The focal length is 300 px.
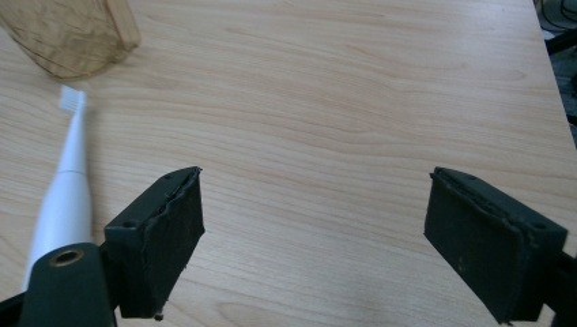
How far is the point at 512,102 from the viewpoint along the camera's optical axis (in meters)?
0.211

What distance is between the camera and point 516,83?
223 millimetres

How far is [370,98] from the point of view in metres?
0.220

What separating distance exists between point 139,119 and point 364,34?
20.4 centimetres

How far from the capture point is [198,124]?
0.212 meters

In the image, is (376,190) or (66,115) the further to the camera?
(66,115)

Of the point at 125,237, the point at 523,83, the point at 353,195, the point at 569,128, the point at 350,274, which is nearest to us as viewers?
the point at 125,237

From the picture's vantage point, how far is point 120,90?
238 mm

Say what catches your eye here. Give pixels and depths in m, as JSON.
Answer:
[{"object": "toothbrush", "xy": [63, 198], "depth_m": 0.159}]

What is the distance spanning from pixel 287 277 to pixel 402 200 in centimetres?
7.8

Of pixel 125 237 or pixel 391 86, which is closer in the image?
pixel 125 237

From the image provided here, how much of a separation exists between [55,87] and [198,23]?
13.8 centimetres

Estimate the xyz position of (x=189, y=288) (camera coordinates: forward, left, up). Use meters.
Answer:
(0.148, 0.049, -0.063)

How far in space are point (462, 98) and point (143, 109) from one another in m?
0.237

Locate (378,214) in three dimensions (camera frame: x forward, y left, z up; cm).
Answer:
(16.6, -5.1, -2.9)

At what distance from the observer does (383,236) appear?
159mm

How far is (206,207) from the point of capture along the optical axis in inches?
6.82

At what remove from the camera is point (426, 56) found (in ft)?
0.808
